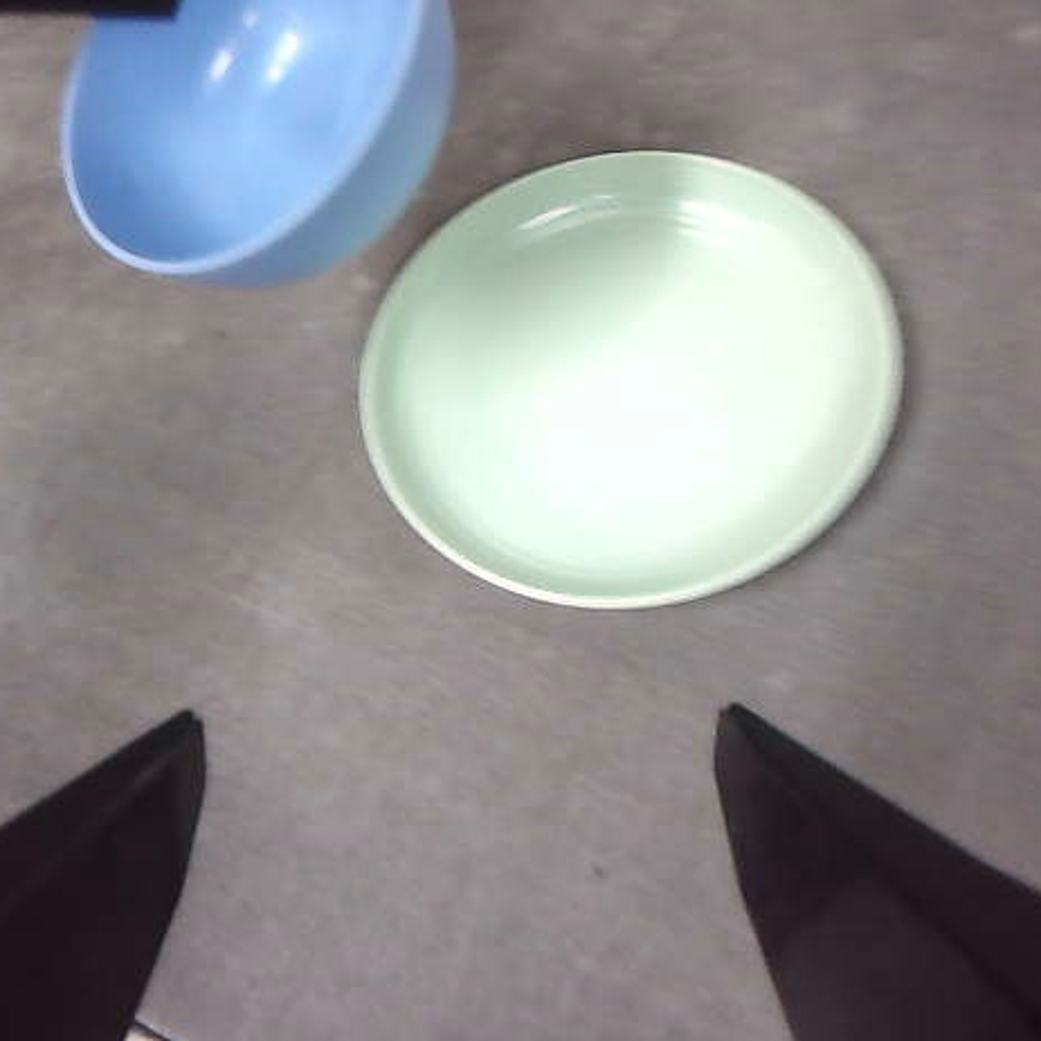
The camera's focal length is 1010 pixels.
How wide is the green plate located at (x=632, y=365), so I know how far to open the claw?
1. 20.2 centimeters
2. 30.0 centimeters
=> 1. 20.2 centimeters
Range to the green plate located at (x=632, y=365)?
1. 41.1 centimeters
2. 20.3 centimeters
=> 1. 41.1 centimeters
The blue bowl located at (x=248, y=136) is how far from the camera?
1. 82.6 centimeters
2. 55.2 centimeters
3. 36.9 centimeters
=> 3. 36.9 centimeters
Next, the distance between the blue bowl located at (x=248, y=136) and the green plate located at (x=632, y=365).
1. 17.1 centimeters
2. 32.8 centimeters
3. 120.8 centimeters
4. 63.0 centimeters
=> 1. 17.1 centimeters
